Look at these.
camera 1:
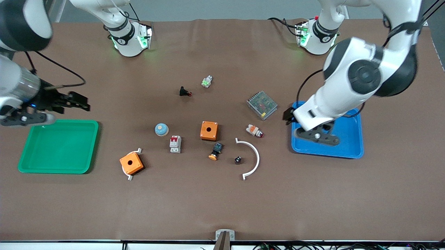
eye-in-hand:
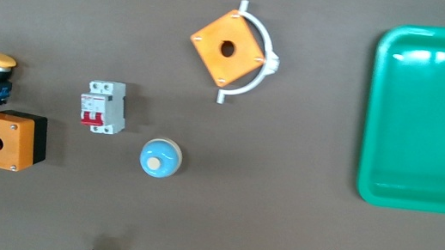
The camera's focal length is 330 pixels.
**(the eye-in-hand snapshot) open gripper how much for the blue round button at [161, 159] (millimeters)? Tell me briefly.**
64 millimetres or so.

